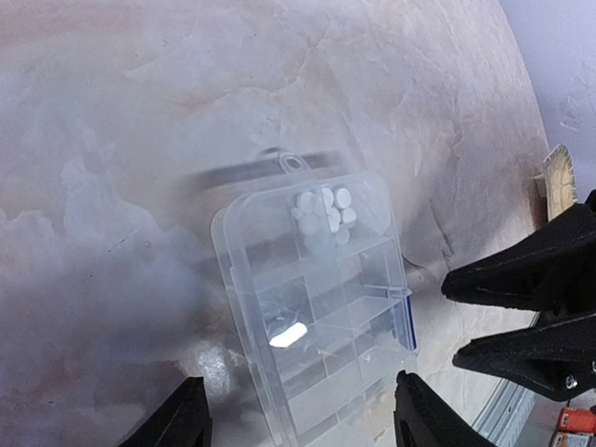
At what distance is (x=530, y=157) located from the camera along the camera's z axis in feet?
1.12

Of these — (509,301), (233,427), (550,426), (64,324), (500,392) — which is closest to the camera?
(64,324)

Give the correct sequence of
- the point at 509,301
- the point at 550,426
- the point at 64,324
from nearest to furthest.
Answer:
the point at 64,324 → the point at 509,301 → the point at 550,426

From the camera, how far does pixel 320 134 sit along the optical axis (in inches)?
5.32

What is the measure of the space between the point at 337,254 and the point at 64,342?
0.336 feet

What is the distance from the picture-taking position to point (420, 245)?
171 millimetres

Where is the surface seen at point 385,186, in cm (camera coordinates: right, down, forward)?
(4.1, -1.8, 15.7)

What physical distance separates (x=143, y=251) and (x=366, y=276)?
93mm

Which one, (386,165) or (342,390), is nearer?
(342,390)

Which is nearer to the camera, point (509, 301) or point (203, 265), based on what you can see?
point (203, 265)

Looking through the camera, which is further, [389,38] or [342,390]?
[389,38]

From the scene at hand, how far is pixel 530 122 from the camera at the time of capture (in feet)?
1.21

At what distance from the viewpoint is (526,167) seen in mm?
324

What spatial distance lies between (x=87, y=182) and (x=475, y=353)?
141 millimetres

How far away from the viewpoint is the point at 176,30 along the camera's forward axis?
0.10 meters

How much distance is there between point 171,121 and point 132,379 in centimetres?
8.0

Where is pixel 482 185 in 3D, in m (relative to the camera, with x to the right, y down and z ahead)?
(0.140, -0.029, 0.230)

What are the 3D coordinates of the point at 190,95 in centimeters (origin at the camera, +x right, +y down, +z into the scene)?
(-3.5, -4.3, 10.3)

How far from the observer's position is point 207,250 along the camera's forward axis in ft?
0.34

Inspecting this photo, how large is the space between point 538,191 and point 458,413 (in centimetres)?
30.0

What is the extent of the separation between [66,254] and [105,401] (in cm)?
4.4

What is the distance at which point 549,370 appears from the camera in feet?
0.34

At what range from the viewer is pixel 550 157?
1.115 ft
